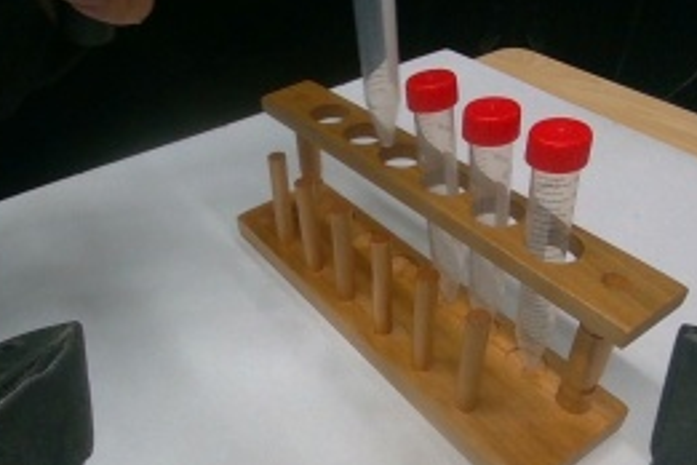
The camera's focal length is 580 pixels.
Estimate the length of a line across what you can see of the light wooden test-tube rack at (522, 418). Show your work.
Physical size ≈ 24.0 cm
Opposite edges: (260, 207), (625, 408)
Apparent size = √((625 - 260)² + (408 - 207)²) = 417 px
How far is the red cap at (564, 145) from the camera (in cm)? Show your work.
Physical size ≈ 2.0 cm
Opposite edges: (527, 145), (591, 145)
Apparent size = 591 - 527 = 64 px
Depth = focal length · physical size / apparent size = 580 · 2.0 / 64 = 18.1 cm
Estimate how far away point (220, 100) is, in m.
1.005
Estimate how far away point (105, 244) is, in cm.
39.5
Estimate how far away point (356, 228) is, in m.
0.359
